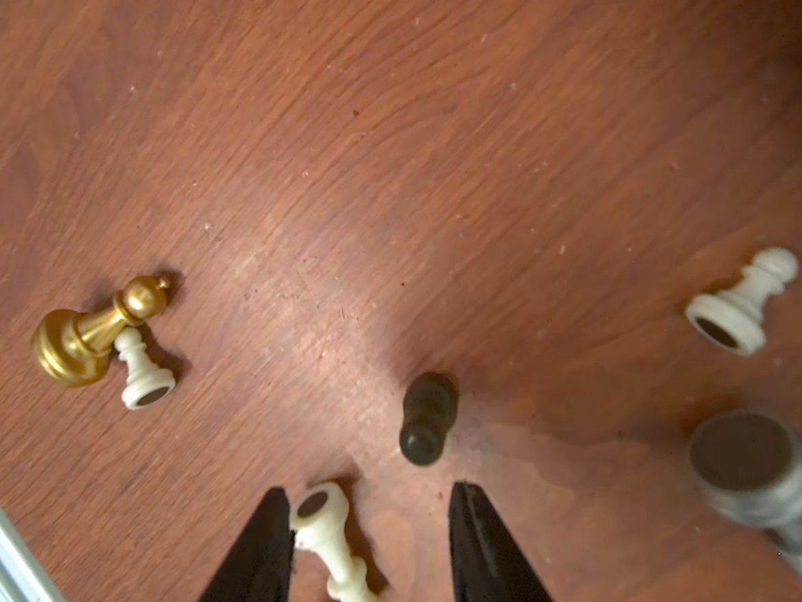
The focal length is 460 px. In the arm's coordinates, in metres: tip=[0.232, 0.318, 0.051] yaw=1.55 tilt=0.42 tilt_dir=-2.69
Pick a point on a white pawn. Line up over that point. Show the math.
White pawn: pixel (724, 313)
Where the gripper would land: (398, 463)
Offset right in the picture ≈ 0.076 m
Offset up in the picture ≈ 0.037 m
Picture right, in the arm's axes = (cos(yaw), sin(yaw)) = (cos(1.55), sin(1.55)) = (0.021, 1.000)
Picture up, in the arm's axes = (-sin(yaw), cos(yaw)) = (-1.000, 0.021)
Move = offset right × picture right + offset up × picture up = 0.076 × (0.021, 1.000) + 0.037 × (-1.000, 0.021) = (-0.035, 0.077) m
Goal = tip + move = (0.232, 0.318) + (-0.035, 0.077) = (0.197, 0.395) m
Length of the move = √((-0.035)² + 0.077²) = 0.085 m
Lined up to begin with (within 0.02 m)? 0.085 ≥ 0.02, so no
